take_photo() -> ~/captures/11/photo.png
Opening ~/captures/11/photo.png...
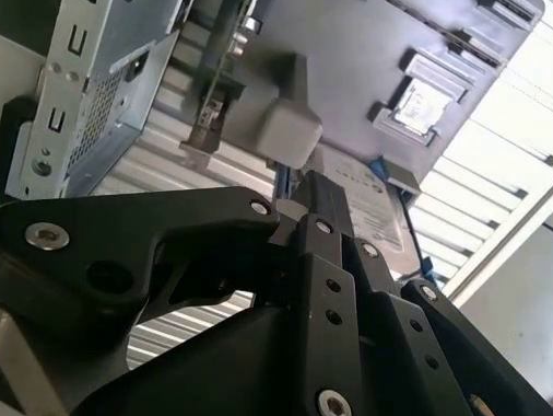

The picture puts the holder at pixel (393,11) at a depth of 309 mm.
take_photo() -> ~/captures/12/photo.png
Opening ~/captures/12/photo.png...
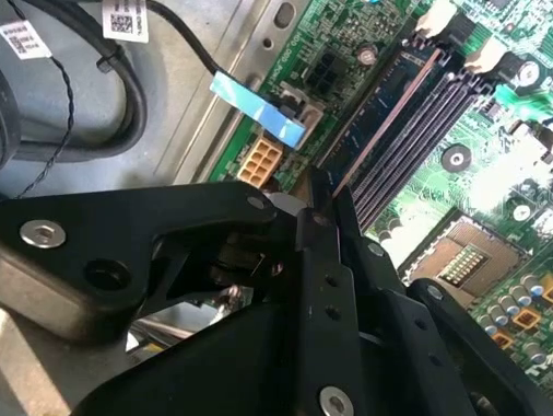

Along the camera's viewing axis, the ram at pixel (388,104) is 152 mm out.
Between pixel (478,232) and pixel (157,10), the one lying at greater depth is pixel (478,232).
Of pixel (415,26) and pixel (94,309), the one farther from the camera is pixel (415,26).
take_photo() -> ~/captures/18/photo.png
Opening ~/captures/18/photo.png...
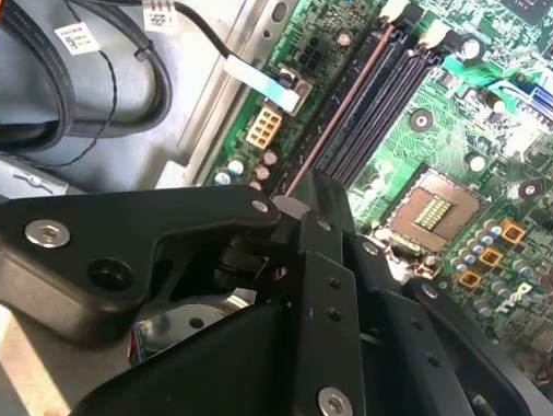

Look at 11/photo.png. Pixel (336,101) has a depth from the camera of 348 mm.
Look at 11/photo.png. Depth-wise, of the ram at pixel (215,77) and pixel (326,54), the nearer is the ram at pixel (215,77).
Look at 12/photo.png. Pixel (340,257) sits 117 mm from the camera.
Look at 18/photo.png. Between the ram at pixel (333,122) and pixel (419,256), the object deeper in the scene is pixel (419,256).
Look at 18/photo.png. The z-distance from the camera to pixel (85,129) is 221 mm.
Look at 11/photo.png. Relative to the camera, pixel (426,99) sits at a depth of 331 mm.
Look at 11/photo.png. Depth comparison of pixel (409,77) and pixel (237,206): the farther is pixel (409,77).
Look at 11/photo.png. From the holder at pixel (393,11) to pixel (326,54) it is 58 mm.
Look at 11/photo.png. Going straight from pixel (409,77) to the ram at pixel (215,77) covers 158 mm.
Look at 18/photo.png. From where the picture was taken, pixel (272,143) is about 214 mm away.
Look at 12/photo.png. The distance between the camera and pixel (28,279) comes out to 66 mm.
